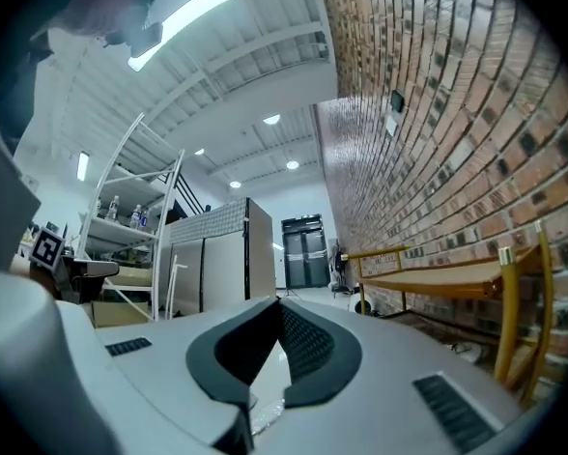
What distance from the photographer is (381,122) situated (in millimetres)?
687

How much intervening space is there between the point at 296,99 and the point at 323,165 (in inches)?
199.60

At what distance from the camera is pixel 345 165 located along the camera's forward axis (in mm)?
1974

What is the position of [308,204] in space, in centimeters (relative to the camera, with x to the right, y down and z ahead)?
(110.9, -104.4, 644.7)

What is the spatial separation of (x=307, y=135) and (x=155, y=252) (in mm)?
6166

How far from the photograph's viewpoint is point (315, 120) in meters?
4.174

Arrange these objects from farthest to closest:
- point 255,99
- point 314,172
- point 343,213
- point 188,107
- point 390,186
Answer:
point 314,172 → point 343,213 → point 188,107 → point 255,99 → point 390,186

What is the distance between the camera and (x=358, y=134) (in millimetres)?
1117

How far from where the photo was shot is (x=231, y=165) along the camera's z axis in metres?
6.165

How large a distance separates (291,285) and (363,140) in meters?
5.644

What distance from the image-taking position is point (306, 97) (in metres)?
1.300

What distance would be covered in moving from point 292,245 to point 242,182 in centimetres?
455.2

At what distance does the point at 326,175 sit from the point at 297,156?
5.772 feet

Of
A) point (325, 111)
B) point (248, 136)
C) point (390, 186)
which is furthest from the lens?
point (248, 136)

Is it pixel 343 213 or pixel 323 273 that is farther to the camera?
pixel 323 273

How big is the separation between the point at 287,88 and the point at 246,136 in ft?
14.922

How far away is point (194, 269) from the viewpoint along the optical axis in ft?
6.696

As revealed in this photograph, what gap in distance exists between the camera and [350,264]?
10.171 ft

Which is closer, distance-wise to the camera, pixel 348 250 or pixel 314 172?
pixel 348 250

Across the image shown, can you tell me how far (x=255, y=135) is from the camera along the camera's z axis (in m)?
5.009

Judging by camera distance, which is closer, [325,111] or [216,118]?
[216,118]

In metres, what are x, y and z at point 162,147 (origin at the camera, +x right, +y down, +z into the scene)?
(-1.156, -0.762, 1.028)

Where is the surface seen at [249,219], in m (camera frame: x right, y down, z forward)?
(-0.467, -0.105, 1.942)
